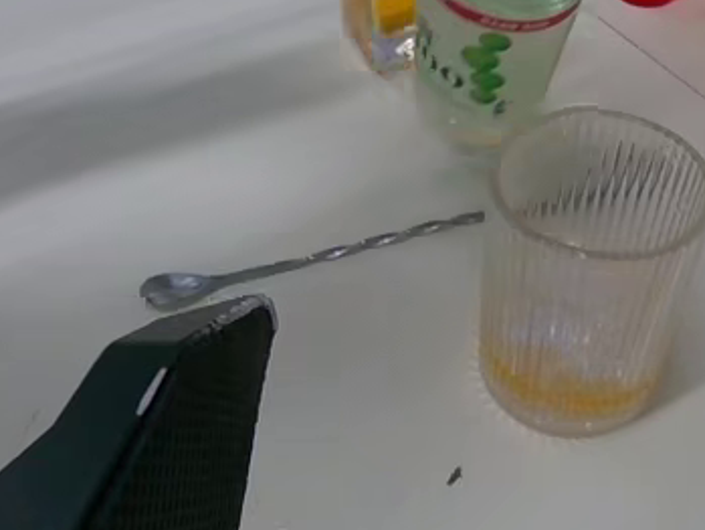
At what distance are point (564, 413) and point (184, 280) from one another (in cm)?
16.4

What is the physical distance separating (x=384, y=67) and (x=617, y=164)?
0.20 meters

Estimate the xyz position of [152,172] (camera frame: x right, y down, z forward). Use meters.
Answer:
(-0.092, -0.043, 0.385)

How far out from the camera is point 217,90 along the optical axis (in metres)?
0.43

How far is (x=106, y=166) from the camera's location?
1.278 feet

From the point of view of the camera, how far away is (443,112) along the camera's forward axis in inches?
13.07

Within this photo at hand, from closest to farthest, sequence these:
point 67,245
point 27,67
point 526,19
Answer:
point 526,19 → point 67,245 → point 27,67

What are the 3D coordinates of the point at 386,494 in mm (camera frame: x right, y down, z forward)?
(12, 78, 269)

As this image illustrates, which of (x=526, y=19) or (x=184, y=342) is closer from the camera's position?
(x=184, y=342)

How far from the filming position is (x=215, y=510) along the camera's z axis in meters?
0.08

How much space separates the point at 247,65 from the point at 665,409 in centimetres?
28.6

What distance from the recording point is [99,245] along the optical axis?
35.4 centimetres

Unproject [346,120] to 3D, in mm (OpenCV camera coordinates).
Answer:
(-2, -73, 404)

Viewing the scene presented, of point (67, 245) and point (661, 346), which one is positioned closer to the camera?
point (661, 346)

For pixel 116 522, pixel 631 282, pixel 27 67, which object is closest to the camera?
pixel 116 522

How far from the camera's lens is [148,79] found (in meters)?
0.44

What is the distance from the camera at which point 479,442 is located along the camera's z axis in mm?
280

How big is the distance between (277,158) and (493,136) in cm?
10.7

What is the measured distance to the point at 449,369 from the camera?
11.84 inches

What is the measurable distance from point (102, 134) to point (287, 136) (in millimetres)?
91

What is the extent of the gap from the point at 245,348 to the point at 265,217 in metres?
0.27

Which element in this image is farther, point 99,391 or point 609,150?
point 609,150

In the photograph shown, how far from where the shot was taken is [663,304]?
0.23 meters
